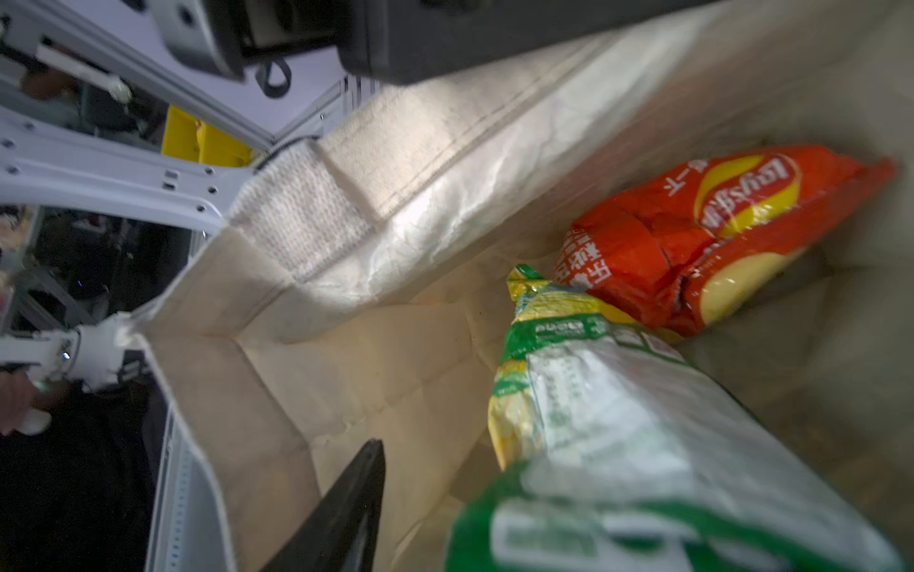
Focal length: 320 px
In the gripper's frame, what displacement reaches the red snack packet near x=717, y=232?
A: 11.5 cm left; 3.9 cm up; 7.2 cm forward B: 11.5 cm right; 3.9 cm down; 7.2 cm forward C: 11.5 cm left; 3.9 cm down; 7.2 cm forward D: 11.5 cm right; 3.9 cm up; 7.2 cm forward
D
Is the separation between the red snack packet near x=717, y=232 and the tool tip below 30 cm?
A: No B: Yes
B
